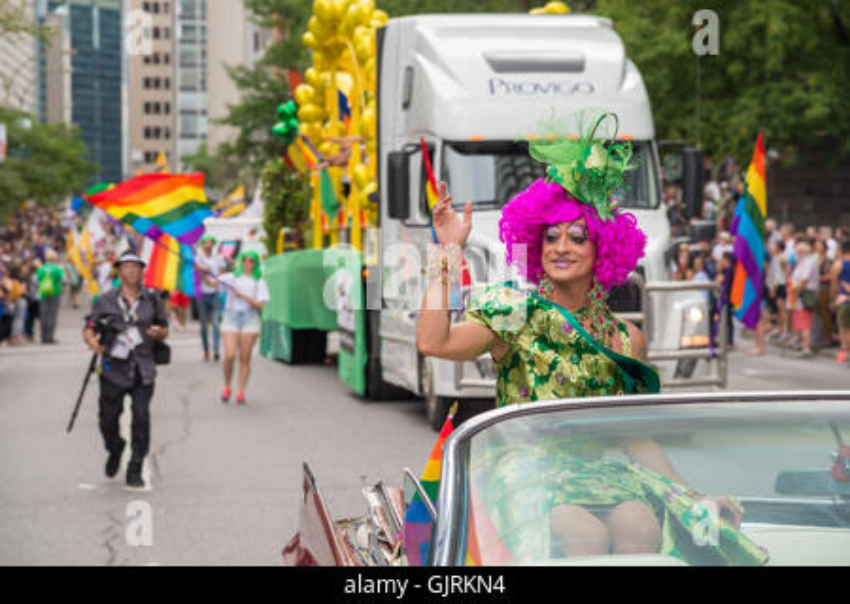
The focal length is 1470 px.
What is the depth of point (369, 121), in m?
14.734
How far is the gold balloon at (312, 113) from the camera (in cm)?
1817.2
